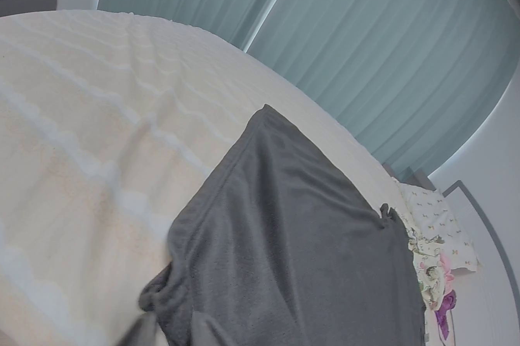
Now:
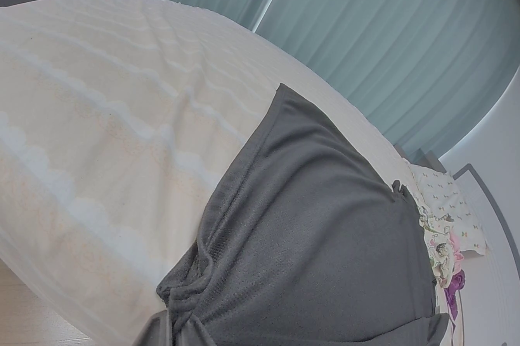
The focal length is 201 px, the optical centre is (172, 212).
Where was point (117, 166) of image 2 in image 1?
[51, 210]
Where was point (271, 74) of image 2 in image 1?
[255, 95]
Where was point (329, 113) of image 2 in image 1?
[315, 135]
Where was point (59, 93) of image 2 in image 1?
[11, 122]
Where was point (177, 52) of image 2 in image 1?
[152, 72]
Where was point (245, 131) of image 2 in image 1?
[211, 161]
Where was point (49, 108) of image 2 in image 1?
out of view
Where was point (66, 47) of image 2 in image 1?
[33, 67]
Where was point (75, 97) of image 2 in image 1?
[26, 126]
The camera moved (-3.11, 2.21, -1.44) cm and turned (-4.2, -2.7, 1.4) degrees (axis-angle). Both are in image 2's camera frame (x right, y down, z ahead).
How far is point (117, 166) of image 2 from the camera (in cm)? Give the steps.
Match in image 1: (51, 210)
Lens distortion: too large to triangulate
Depth by eye: about 12.5 cm
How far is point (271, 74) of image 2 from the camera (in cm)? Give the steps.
Match in image 1: (255, 95)
Lens distortion: too large to triangulate
Depth by eye: about 38.0 cm
